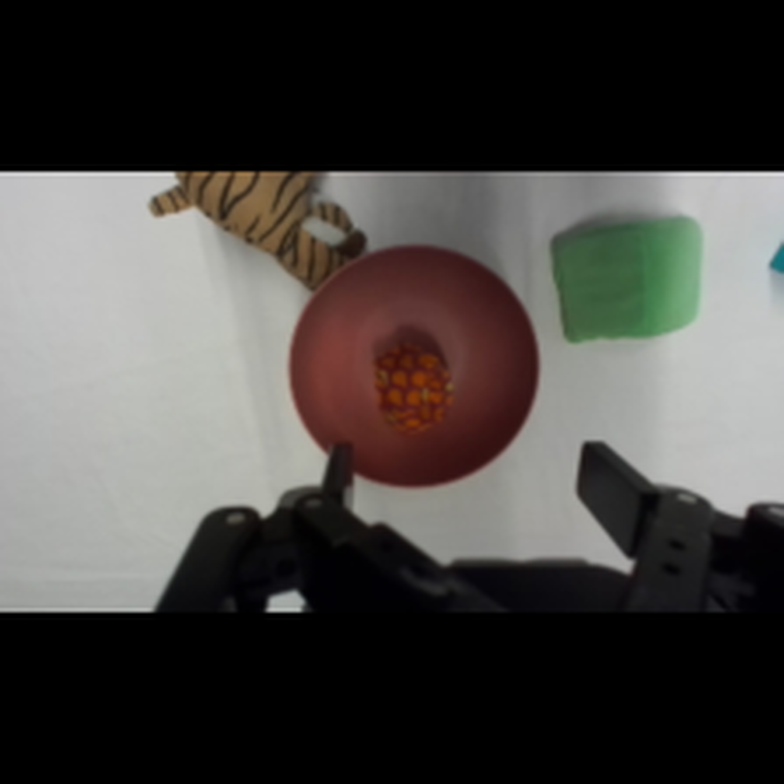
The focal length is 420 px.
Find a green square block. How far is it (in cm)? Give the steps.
Location: (628, 274)
Endpoints: (625, 222), (631, 337)
Size in pixels = √((631 − 625)² + (337 − 222)²) = 115 px
Real size ≈ 7.7 cm
Distance = focal length × real size / size in pixels = 420 × 7.7 / 115 = 28.1 cm
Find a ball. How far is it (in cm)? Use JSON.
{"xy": [411, 383], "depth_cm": 31.0}
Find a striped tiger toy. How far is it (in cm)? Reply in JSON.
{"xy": [260, 215], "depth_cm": 26.3}
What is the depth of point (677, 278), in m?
0.28
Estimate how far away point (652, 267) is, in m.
0.28
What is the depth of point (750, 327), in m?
0.33
